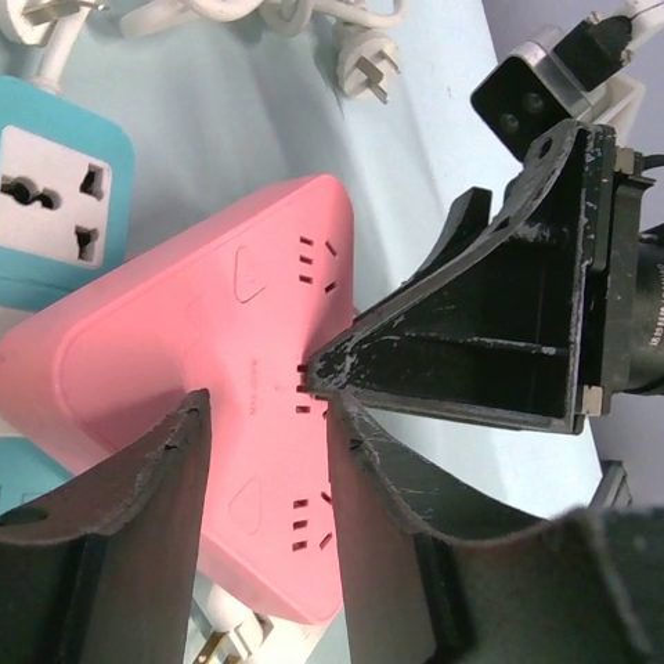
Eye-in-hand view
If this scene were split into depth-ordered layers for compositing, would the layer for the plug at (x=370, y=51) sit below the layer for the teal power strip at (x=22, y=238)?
Yes
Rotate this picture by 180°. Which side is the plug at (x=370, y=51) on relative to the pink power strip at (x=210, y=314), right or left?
Left
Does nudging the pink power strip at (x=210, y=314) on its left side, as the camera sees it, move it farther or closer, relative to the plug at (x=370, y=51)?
Closer
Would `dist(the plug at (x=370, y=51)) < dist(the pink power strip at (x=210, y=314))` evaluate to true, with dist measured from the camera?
No
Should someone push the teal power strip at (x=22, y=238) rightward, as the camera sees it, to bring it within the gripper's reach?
Yes
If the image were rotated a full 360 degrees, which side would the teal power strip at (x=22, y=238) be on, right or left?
Left
